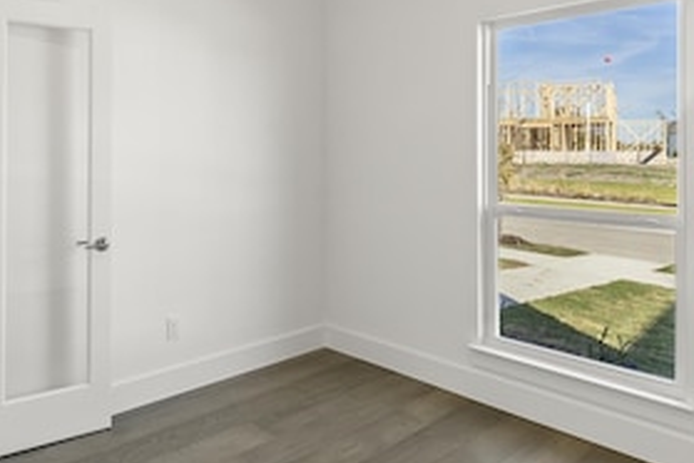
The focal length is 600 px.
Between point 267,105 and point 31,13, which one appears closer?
point 31,13

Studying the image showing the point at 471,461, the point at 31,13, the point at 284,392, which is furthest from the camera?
the point at 284,392

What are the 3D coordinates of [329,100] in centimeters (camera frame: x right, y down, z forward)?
(-17, -97, 439)

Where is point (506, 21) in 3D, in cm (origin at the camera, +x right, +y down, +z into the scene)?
(85, -121, 356)

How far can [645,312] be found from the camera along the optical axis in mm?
3382

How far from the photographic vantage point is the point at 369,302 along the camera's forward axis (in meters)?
4.31

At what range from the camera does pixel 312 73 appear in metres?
4.30

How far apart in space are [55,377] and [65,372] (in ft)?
0.18

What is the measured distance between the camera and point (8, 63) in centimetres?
257

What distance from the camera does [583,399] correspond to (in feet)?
11.4

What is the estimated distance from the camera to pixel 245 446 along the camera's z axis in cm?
305

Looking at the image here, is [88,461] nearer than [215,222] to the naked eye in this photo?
Yes

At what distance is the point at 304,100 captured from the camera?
4.28 metres

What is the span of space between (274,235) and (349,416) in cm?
129

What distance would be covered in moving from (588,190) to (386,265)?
1298 millimetres

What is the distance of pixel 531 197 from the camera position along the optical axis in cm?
366

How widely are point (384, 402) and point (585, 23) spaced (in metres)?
2.34

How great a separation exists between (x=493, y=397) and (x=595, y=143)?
149 cm

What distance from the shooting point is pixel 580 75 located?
3442mm

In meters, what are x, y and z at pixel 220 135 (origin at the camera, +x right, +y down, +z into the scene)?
(-0.84, -0.62, 3.72)

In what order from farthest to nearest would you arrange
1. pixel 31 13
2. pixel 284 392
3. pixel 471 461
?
pixel 284 392 > pixel 471 461 > pixel 31 13

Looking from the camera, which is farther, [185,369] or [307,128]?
[307,128]

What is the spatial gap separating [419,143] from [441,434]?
1.67 metres
